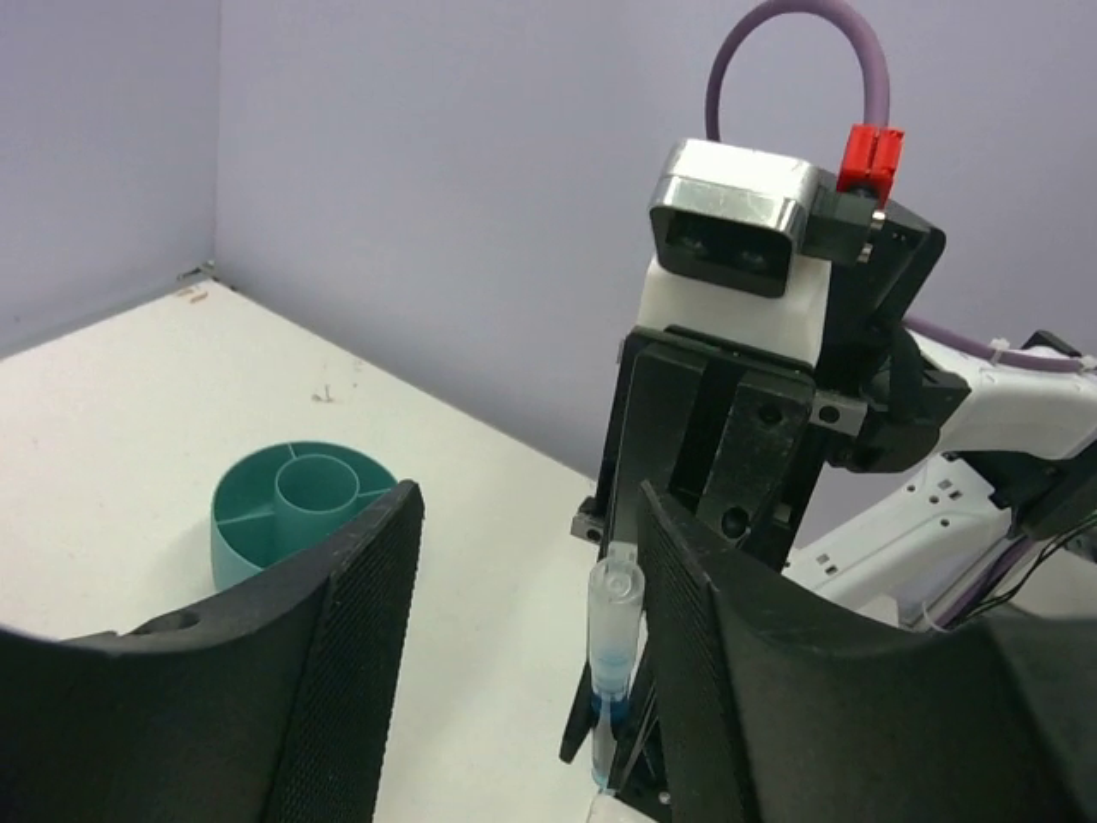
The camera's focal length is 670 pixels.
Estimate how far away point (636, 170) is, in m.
0.681
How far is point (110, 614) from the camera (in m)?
0.503
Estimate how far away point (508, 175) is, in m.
0.732
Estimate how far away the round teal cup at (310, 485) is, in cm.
56.3
